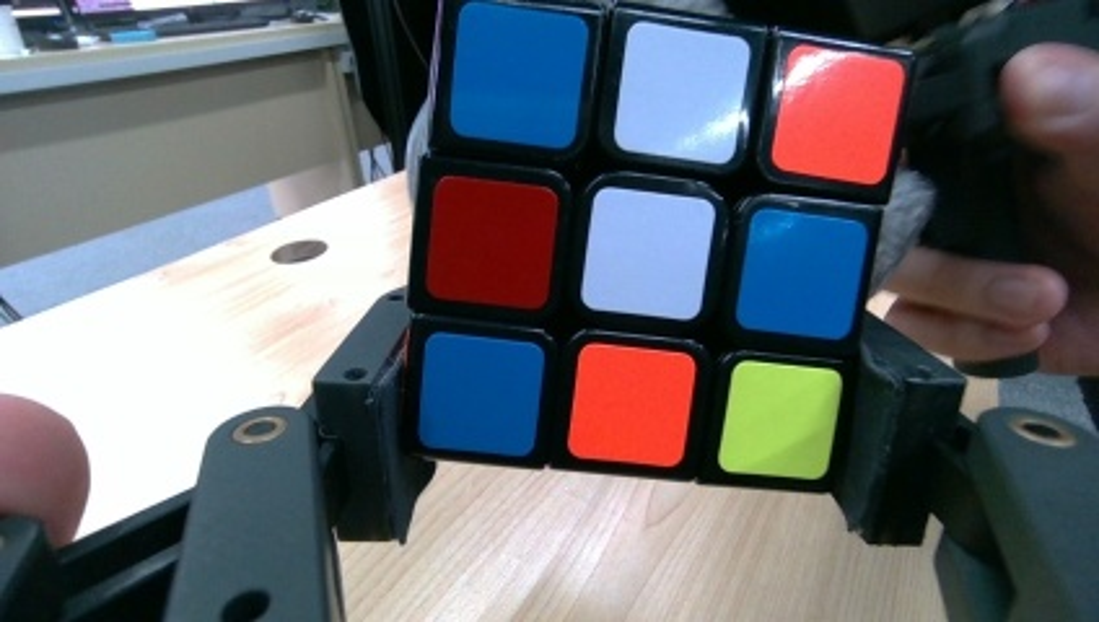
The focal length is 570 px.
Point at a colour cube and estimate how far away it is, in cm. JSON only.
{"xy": [657, 164], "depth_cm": 7.6}
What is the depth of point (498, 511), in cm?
25.7
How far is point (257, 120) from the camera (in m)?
1.62
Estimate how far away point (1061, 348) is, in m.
0.20
